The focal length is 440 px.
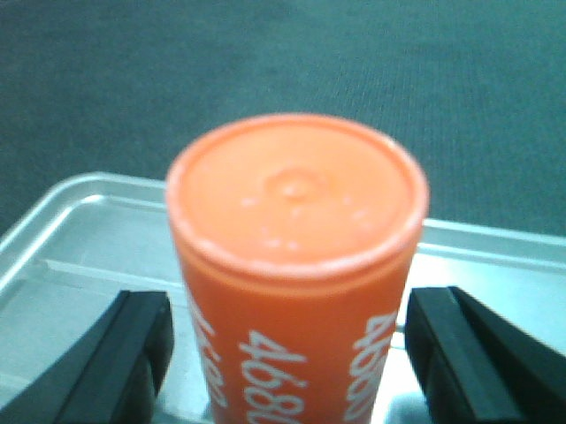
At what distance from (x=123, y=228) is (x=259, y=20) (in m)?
0.267

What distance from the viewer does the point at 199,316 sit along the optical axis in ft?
0.245

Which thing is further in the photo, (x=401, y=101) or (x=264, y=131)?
(x=401, y=101)

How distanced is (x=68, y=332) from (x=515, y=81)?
293 mm

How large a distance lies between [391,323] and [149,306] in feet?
0.169

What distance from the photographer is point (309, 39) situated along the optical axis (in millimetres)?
346

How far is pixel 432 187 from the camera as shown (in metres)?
0.202

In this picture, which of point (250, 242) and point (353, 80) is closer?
point (250, 242)

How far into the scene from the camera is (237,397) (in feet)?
0.274

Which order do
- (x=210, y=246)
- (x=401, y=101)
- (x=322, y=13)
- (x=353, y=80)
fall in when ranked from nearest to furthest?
1. (x=210, y=246)
2. (x=401, y=101)
3. (x=353, y=80)
4. (x=322, y=13)

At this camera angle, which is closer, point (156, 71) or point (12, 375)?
point (12, 375)

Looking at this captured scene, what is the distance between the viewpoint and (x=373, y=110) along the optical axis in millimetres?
258

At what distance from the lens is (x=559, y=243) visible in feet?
0.538

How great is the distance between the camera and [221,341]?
7.4cm

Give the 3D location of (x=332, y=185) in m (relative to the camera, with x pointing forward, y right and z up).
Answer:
(0.076, 0.009, 0.002)

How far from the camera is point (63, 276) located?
156mm

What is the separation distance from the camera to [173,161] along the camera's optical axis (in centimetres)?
21.5

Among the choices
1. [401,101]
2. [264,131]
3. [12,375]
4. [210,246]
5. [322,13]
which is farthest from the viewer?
[322,13]

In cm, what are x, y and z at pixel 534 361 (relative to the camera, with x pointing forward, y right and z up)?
(7.3, 4.2, -2.7)

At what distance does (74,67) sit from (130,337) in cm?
26.3

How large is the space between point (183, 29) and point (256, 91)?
5.03 inches

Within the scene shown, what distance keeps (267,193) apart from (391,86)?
0.233 metres

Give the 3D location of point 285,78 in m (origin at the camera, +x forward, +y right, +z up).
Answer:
(0.291, 0.003, 0.080)
